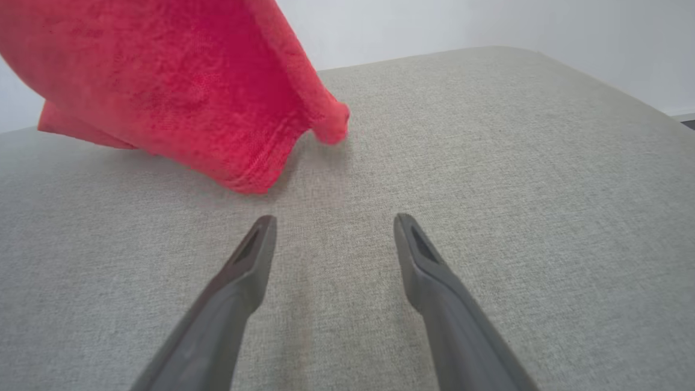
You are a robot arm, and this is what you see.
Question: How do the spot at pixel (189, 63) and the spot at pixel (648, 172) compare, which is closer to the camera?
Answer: The spot at pixel (189, 63).

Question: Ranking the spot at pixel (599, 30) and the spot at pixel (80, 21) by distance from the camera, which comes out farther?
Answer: The spot at pixel (599, 30).

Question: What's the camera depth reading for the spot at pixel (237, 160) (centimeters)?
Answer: 18 centimeters.

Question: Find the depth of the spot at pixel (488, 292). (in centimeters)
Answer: 14 centimeters.

